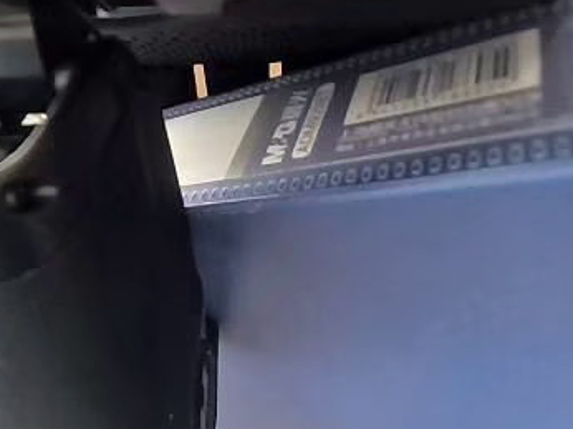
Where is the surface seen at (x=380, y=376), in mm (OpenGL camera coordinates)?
(17, -29, -93)

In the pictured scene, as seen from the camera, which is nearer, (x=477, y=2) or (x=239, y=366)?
(x=477, y=2)

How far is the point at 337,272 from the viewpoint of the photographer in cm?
7.7

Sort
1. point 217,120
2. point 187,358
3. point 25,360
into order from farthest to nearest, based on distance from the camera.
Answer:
point 217,120
point 187,358
point 25,360

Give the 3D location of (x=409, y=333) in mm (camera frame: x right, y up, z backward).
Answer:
(19, -19, -83)

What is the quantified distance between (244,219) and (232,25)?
0.03m

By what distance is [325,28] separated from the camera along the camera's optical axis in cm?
8.3

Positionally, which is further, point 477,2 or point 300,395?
point 300,395

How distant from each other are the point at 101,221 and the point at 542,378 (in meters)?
0.07

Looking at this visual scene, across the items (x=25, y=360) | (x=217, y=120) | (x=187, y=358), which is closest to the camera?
(x=25, y=360)

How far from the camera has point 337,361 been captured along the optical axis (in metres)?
0.09

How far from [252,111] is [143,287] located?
46 millimetres

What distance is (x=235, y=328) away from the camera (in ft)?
0.31

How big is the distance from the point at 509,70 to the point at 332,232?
0.03m

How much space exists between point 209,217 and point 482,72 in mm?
45

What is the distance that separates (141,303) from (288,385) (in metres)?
0.05

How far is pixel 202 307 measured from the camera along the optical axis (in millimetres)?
83

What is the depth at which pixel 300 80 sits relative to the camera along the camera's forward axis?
0.318 feet

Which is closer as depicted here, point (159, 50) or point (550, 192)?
point (550, 192)

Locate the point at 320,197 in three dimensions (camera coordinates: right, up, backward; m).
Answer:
(0.005, 0.002, -0.071)

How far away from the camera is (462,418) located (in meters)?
0.09

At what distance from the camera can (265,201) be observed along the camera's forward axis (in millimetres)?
73

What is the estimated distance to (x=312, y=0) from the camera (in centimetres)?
6.1
